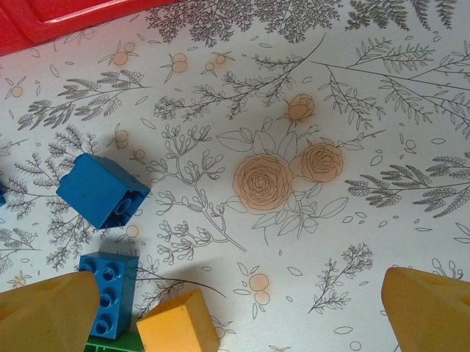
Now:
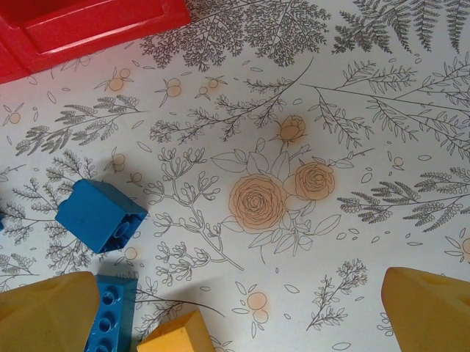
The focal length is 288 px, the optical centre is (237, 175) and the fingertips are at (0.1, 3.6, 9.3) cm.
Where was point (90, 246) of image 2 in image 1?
[92, 223]
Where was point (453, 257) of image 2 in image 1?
[463, 244]
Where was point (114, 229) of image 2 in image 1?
[115, 205]
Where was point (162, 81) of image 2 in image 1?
[168, 55]
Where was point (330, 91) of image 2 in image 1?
[341, 69]
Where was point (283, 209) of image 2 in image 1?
[289, 190]
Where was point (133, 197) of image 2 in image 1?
[136, 174]
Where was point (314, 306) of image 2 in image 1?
[317, 290]
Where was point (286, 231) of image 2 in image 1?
[291, 213]
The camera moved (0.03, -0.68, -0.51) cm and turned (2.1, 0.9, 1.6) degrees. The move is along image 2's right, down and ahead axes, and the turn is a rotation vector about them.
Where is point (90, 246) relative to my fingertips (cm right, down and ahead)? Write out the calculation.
In image 1: (92, 223)
Lens distortion: small
Without the rotation = (92, 223) rotated by (-2.1, -0.9, -1.6) degrees = (87, 239)
Disparity in y = 239 − 246 = -7 px, too small to triangulate
Depth by eye ≈ 17.5 cm
Right of the camera = (x − centre x) × depth ÷ focal length = (90 − 237) × 17.5 ÷ 288 = -8.9 cm
Down from the camera = (y − centre y) × depth ÷ focal length = (246 − 175) × 17.5 ÷ 288 = 4.3 cm
Offset = (right, down, depth) − fingertips = (-8.9, 4.3, 17.5) − (0.1, 3.6, 9.3) = (-9.0, 0.7, 8.2) cm
If I closed now, would that point be between the fingertips? no
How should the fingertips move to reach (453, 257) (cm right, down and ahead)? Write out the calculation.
In image 1: (463, 244)
Lens distortion: small
Without the rotation = (463, 244) rotated by (-2.1, -0.9, -1.6) degrees = (460, 248)
Disparity in y = 248 − 257 = -9 px, too small to triangulate
Depth by eye ≈ 17.8 cm
Right of the camera ≈ 13.6 cm
Down from the camera ≈ 5.1 cm
Offset = (right, down, depth) − fingertips = (13.6, 5.1, 17.8) − (0.1, 3.6, 9.3) = (13.5, 1.5, 8.5) cm
If I closed now, would that point be between the fingertips? no
